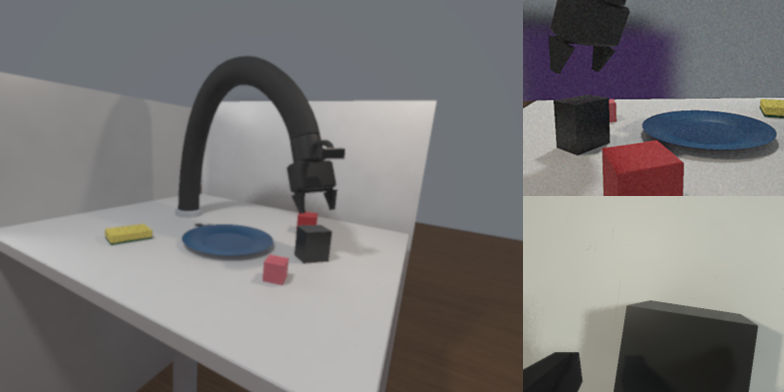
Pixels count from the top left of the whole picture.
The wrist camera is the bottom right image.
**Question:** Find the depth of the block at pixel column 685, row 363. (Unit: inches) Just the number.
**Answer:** 6.4

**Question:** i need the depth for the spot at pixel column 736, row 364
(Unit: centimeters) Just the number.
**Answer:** 15.8

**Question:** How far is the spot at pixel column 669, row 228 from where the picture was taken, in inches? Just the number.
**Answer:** 9.4

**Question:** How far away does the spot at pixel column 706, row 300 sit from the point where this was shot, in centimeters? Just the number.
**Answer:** 23.4

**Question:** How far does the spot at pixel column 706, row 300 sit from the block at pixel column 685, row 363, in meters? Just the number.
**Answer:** 0.081

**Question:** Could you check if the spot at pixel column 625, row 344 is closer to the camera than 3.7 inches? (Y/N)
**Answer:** N

